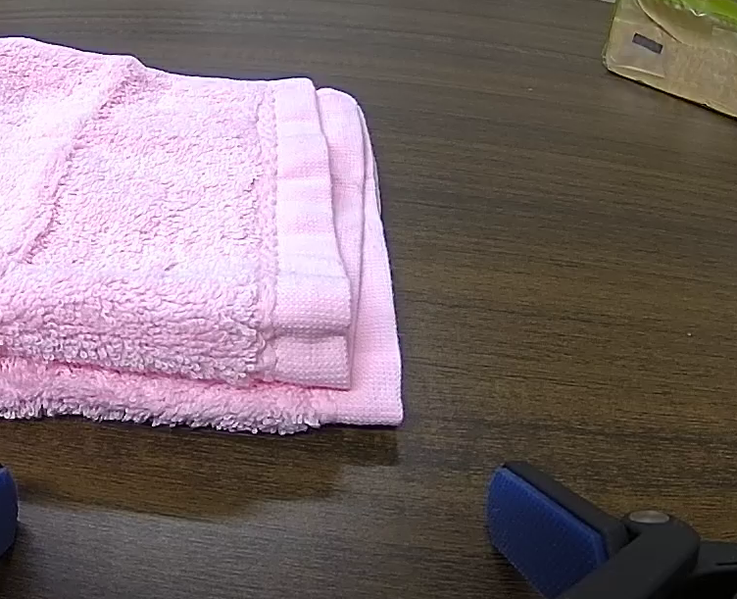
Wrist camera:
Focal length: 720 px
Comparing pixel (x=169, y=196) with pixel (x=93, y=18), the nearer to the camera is pixel (x=169, y=196).
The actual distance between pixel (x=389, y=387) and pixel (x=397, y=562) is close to 4.1 cm.
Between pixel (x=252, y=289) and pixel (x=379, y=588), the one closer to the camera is pixel (x=379, y=588).
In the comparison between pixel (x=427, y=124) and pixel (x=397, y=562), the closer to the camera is pixel (x=397, y=562).
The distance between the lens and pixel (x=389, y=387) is 16.8 cm.
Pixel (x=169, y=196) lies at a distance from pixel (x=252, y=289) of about 5.6 cm.
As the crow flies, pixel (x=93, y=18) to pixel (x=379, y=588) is 39.2 cm.
